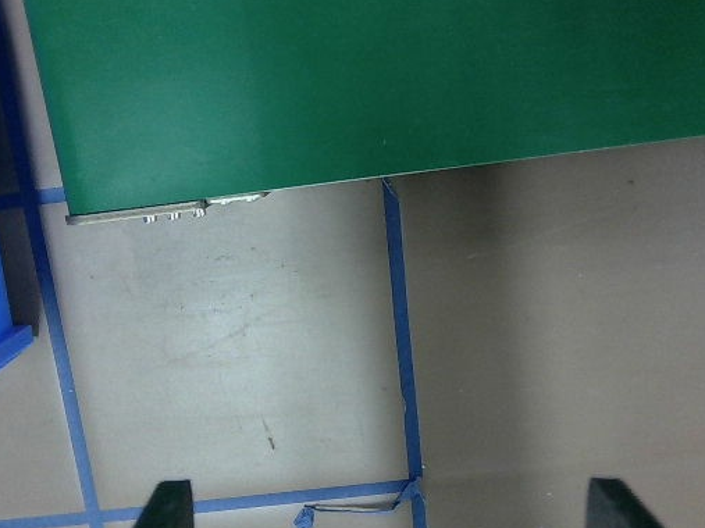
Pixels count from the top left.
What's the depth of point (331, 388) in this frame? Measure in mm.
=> Approx. 460mm
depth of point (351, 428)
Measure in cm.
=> Approx. 46.7cm
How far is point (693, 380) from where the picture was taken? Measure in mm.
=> Approx. 465mm
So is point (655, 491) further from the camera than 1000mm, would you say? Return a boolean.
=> False
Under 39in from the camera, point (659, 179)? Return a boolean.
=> True
